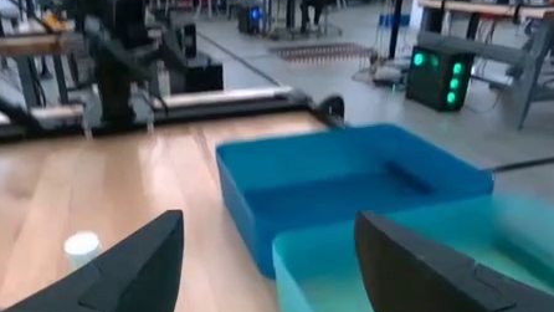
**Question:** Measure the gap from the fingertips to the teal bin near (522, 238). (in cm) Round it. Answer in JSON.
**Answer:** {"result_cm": 37}

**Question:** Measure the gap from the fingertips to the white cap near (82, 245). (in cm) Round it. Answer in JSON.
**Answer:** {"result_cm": 26}

